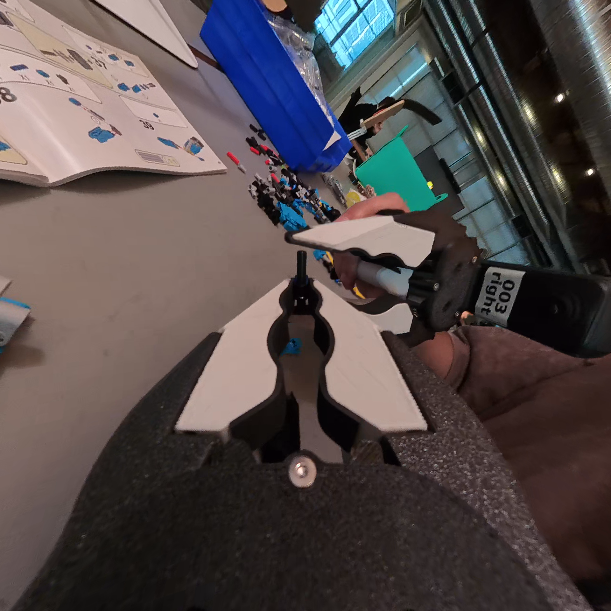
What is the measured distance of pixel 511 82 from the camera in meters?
3.67

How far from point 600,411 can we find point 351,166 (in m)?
1.34

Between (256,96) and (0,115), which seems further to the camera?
(256,96)

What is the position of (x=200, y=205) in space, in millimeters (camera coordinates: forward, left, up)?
(226, 92, 88)

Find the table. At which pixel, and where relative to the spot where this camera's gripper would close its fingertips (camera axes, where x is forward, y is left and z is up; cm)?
(132, 264), offset (-0.2, 10.2, 1.0)

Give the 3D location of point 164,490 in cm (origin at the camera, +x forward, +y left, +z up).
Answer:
(4.9, 2.7, -3.5)

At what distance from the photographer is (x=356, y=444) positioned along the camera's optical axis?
0.230 ft

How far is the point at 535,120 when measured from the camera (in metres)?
3.74

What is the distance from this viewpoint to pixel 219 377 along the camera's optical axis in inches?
3.02

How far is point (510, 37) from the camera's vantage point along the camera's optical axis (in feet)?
11.63

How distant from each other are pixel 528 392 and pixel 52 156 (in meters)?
0.49

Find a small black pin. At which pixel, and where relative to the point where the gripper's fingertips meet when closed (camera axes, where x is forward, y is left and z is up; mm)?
(300, 269), offset (-25, 2, 3)

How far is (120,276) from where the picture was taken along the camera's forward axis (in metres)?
0.14

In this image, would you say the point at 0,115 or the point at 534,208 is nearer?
the point at 0,115

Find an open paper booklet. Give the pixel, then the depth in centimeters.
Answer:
[99, 132], 15.9 centimeters

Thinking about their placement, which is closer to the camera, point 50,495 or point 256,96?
point 50,495

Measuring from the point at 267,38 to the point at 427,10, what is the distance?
6.52 meters

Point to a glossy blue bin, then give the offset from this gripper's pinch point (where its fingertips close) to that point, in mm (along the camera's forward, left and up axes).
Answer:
[274, 86], offset (276, 52, 352)

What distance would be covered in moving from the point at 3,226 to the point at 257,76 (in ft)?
1.56

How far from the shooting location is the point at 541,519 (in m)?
0.23

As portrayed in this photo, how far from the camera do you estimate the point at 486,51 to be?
12.310 feet
